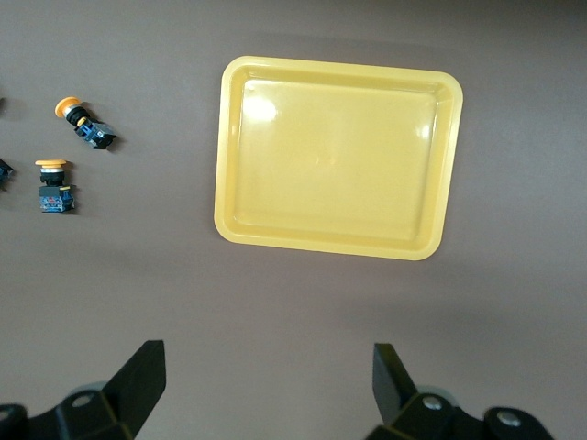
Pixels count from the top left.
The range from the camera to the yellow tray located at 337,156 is 53.0 cm.
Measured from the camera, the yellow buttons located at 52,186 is 53.5 cm away.
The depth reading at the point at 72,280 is 58.7 cm.
